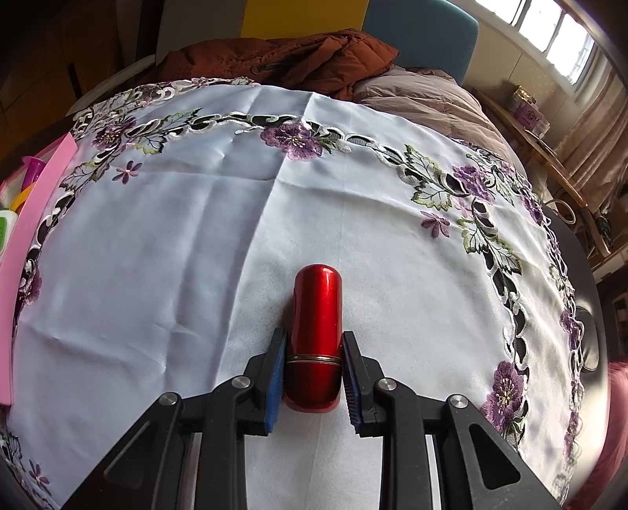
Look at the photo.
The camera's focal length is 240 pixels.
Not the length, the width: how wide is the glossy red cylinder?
Around 1.0 inches

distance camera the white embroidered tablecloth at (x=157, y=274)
Around 4.8 inches

